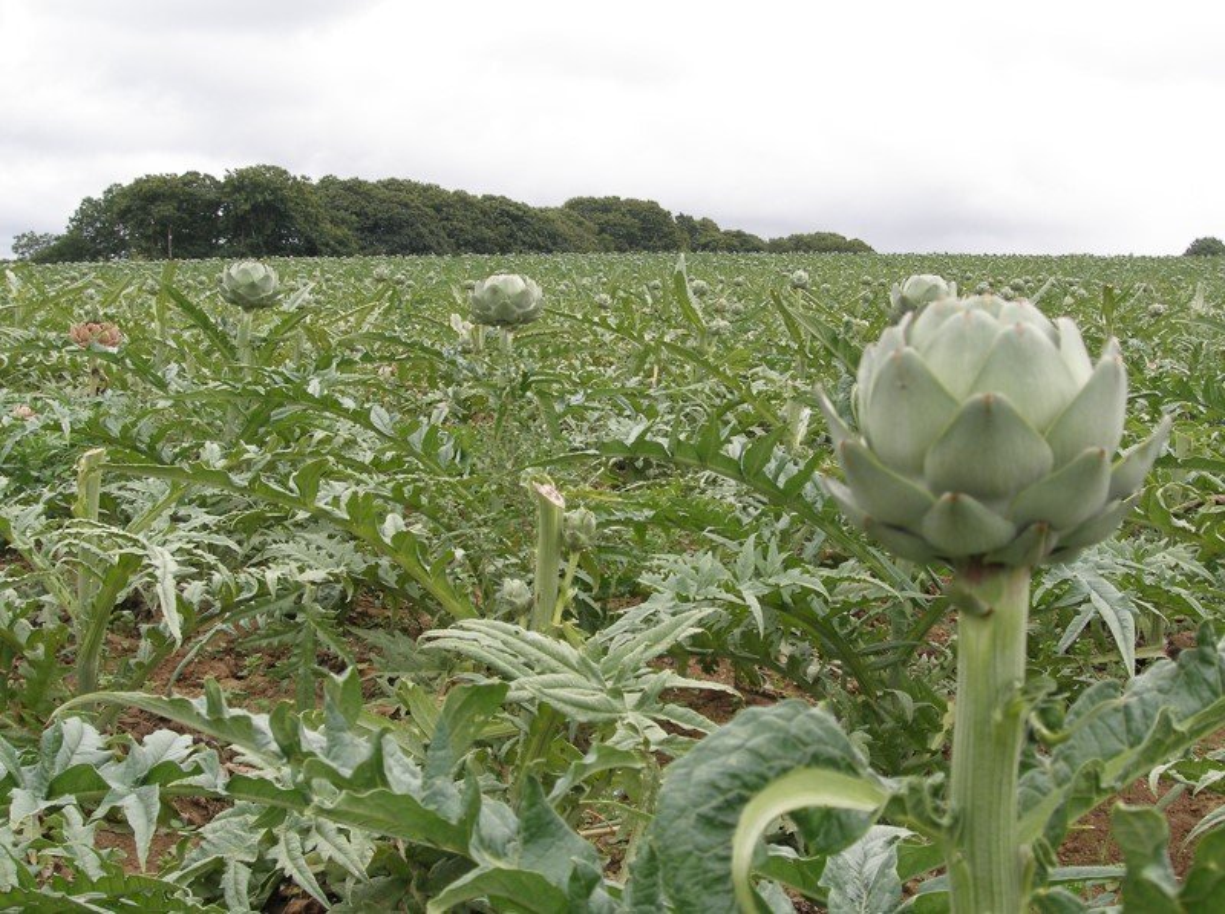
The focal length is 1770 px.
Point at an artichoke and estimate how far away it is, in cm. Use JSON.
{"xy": [986, 437], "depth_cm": 72.9}
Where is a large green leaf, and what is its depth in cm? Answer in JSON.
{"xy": [735, 810], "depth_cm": 71.9}
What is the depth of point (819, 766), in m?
0.73
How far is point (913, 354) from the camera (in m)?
0.74
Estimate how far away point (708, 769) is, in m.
0.72
